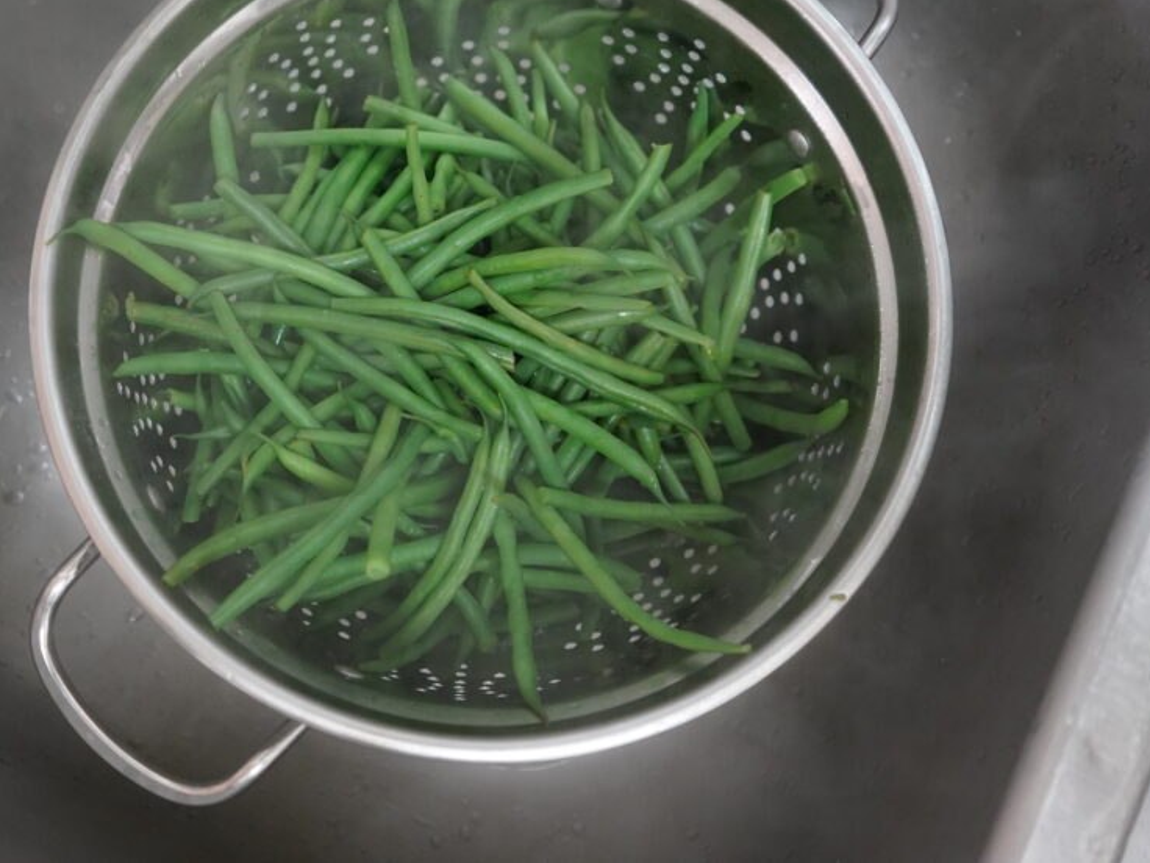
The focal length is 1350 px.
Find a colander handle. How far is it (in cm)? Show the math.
Pixel: (100, 732)
Edges: (33, 613), (228, 799)
Apparent span = sqrt((228 - 33)^2 + (799 - 613)^2) = 269 px
True span ≈ 7.7 cm
Depth = focal length * true span / apparent span = 1350 * 7.7 / 269 = 38.6 cm
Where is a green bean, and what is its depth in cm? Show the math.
Pixel: (528, 349)
Edges: (333, 302), (689, 416)
Apparent span = sqrt((689 - 333)^2 + (416 - 302)^2) = 374 px
True span ≈ 11.3 cm
Depth = focal length * true span / apparent span = 1350 * 11.3 / 374 = 40.8 cm
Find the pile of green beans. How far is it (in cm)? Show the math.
Pixel: (463, 350)
Edges: (117, 377), (802, 357)
Apparent span = sqrt((802 - 117)^2 + (377 - 357)^2) = 685 px
True span ≈ 21.2 cm
Depth = focal length * true span / apparent span = 1350 * 21.2 / 685 = 41.8 cm
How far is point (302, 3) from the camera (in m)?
0.409
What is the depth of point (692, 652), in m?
0.378
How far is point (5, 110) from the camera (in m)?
0.465
